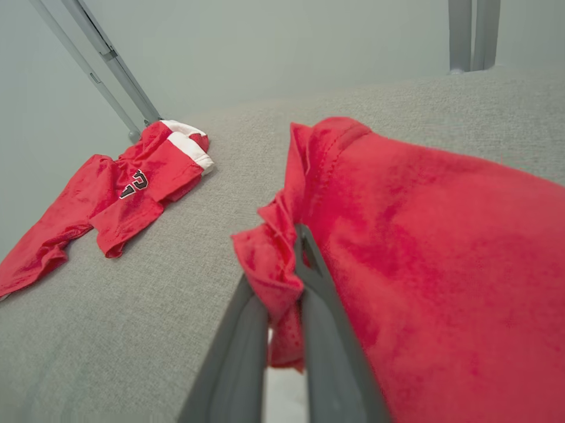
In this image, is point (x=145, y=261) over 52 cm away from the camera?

no

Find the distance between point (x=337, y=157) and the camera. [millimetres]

That's 120 mm.

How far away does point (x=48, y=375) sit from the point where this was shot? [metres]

0.228 m from the camera.

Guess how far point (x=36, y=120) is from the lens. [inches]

32.0 in from the camera.

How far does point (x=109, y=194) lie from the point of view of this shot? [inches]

13.7 in, roughly.

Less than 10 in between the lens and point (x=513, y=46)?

no

